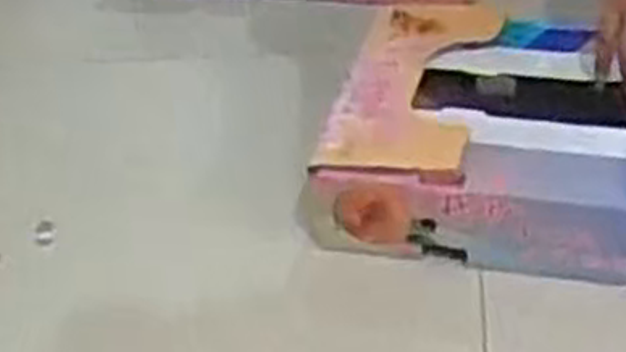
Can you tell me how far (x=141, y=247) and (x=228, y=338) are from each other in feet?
0.547

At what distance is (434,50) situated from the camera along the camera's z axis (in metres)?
1.085

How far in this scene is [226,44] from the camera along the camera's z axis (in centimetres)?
127.3

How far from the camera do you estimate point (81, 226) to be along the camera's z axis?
3.535ft

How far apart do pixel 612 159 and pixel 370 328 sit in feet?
0.786

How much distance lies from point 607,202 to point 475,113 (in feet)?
0.489

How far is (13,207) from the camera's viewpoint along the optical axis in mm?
1092

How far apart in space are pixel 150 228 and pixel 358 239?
0.639 ft

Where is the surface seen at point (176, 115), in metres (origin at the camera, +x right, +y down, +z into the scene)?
(-0.147, -0.066, 1.302)

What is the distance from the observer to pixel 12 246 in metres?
1.082

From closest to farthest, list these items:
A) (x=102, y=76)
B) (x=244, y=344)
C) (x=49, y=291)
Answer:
(x=244, y=344) < (x=49, y=291) < (x=102, y=76)

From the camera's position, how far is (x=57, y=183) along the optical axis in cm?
111.7

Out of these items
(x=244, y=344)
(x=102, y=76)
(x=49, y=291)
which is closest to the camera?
(x=244, y=344)

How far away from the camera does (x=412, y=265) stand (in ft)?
3.343

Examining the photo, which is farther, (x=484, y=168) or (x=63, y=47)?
(x=63, y=47)

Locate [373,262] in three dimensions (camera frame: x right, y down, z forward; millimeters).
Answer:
(52, 74, 1025)

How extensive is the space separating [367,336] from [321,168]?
14.1 centimetres

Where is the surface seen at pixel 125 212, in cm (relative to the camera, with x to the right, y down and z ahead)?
(-16.8, 3.2, 108.6)

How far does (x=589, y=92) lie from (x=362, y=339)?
0.966ft

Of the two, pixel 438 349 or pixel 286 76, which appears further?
pixel 286 76

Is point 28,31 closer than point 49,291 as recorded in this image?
No

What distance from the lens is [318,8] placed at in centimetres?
133.6

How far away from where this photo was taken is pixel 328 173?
97.1 centimetres
